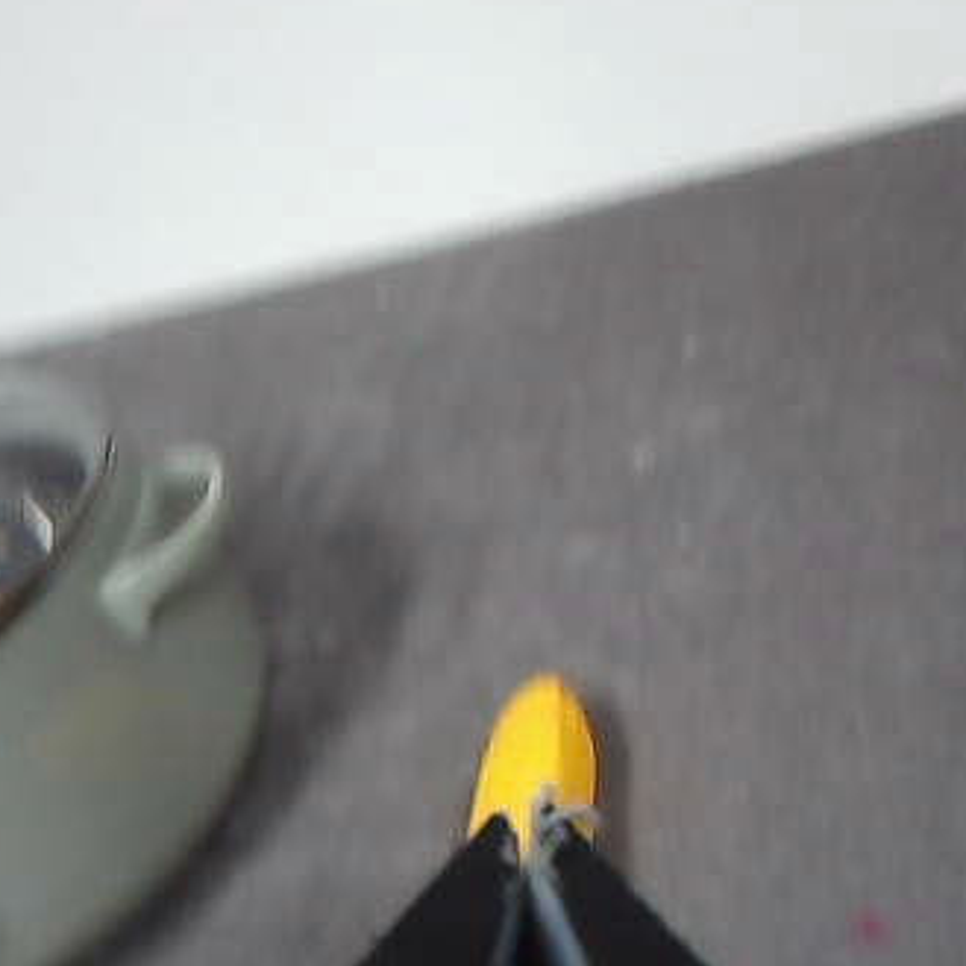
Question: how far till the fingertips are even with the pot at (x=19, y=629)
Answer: about 26.1 centimetres

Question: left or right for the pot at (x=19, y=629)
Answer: left

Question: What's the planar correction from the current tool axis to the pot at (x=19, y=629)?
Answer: left by 15.6 centimetres, down by 8.3 centimetres

